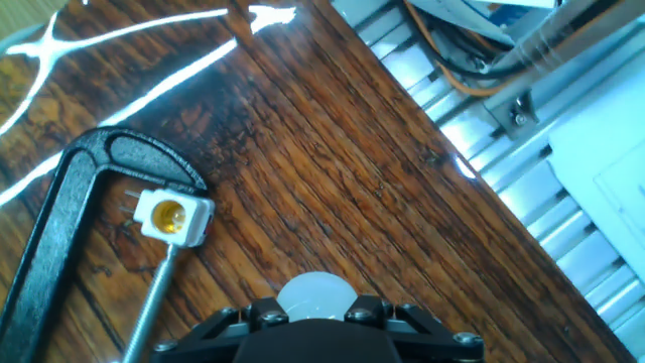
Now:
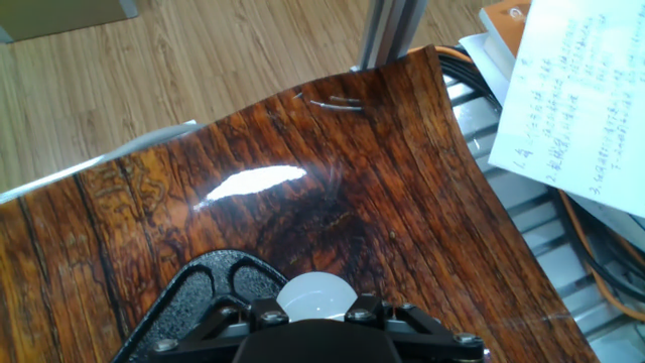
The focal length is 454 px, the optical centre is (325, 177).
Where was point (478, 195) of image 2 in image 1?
[324, 19]
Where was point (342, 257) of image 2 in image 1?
[208, 110]
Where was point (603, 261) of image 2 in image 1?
[448, 53]
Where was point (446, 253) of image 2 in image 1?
[302, 82]
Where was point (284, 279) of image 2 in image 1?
[154, 141]
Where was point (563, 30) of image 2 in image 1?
out of view
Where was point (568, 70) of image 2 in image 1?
out of view
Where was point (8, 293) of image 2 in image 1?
out of view
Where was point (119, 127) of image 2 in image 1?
hidden
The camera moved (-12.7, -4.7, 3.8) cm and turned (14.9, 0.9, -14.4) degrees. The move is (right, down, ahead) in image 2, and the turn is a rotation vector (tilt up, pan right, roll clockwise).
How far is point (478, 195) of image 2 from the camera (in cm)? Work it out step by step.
Same point in image 1: (324, 19)
Lens distortion: small
Corrected for the turn = (324, 19) rotated by (-14.9, -0.9, 14.4) degrees = (340, 145)
Disparity in x = 340 - 478 = -138 px
Pixels from centre = 340 - 325 = 15 px
Depth = (focal length × move right - pixels from centre × move ahead) / disparity = (454 × (-12.7) - 15 × 3.8) / (-138) = (-5765.8 - 57) / (-138) = -5822.8 / (-138) = 42.2 cm
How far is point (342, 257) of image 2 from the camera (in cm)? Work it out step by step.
Same point in image 1: (208, 110)
Lens distortion: small
Corrected for the turn = (208, 110) rotated by (-14.9, -0.9, 14.4) degrees = (207, 200)
Disparity in x = 207 - 342 = -135 px
Pixels from centre = 207 - 325 = -118 px
Depth = (focal length × move right - pixels from centre × move ahead) / disparity = (454 × (-12.7) - (-118) × 3.8) / (-135) = (-5765.8 - (-448.4)) / (-135) = -5317.4 / (-135) = 39.4 cm
